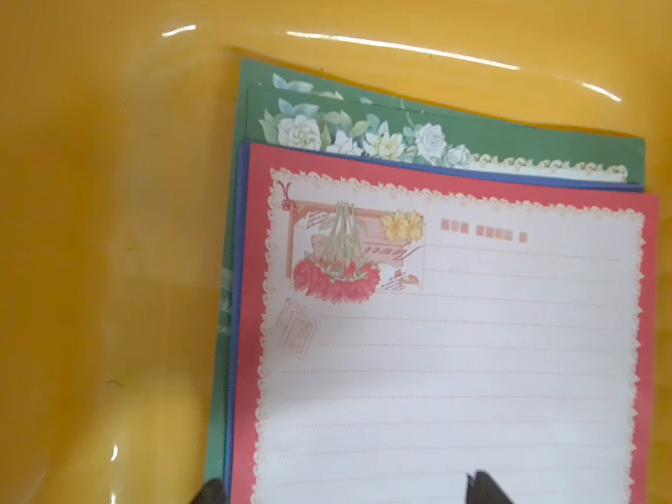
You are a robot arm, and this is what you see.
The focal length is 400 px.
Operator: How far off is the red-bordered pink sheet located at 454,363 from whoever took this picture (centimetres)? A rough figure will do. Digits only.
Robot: 15
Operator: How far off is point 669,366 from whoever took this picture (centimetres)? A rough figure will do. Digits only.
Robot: 15
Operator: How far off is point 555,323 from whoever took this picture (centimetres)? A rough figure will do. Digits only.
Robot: 16
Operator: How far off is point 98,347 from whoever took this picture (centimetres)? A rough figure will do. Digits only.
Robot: 13
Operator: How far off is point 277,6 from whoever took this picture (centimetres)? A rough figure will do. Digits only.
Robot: 14
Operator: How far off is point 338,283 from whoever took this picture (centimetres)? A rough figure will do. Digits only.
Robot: 14
